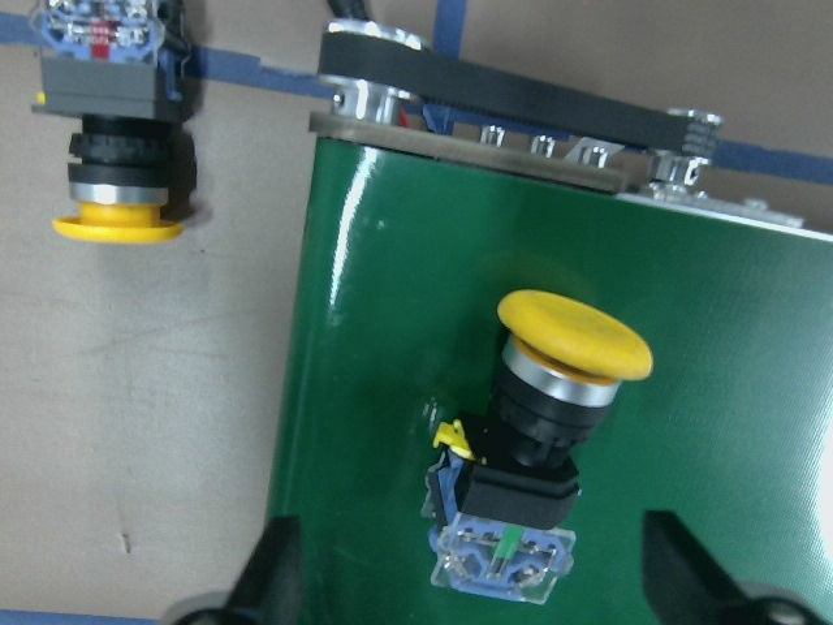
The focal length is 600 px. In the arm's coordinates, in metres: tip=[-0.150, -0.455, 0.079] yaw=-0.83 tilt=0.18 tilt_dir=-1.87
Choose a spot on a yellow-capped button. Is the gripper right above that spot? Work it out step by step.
Yellow-capped button: pixel (570, 332)
Going straight down, the gripper lands at: (464, 520)
Error right in the picture: about 0.025 m
Error up in the picture: about 0.054 m
Picture right, in the arm's axes = (cos(yaw), sin(yaw)) = (cos(-0.83), sin(-0.83)) = (0.675, -0.738)
Picture up, in the arm's axes = (-sin(yaw), cos(yaw)) = (0.738, 0.675)
Move = error right * picture right + error up * picture up = 0.025 * (0.675, -0.738) + 0.054 * (0.738, 0.675) = (0.057, 0.018) m
New position = tip + move = (-0.150, -0.455) + (0.057, 0.018) = (-0.093, -0.437) m
Distance to move = sqrt(0.057^2 + 0.018^2) = 0.060 m
Lined up (within 0.02 m)? 0.060 >= 0.02, so no
